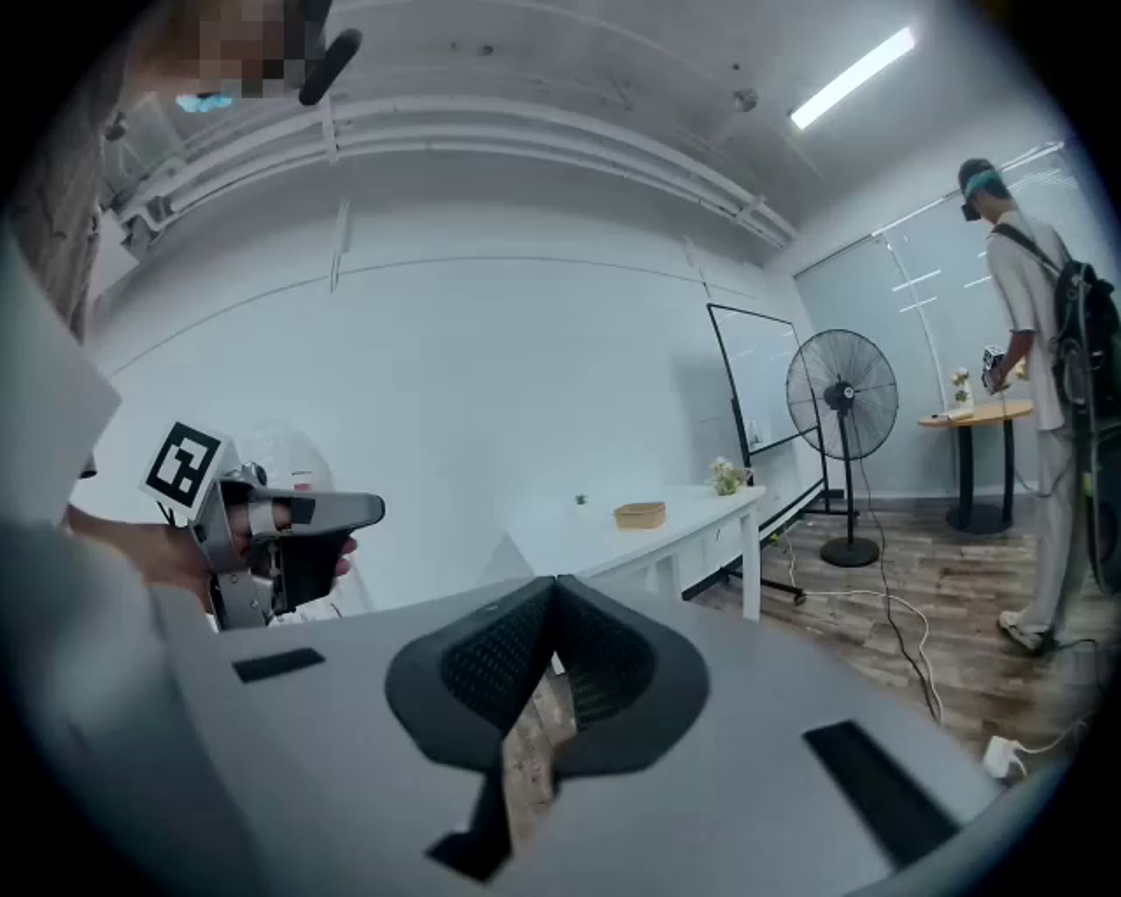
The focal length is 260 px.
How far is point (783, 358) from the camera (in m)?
1.680
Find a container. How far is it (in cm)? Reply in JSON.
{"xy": [641, 514], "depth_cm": 82.7}
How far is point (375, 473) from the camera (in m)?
1.033
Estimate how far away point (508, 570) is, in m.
1.160
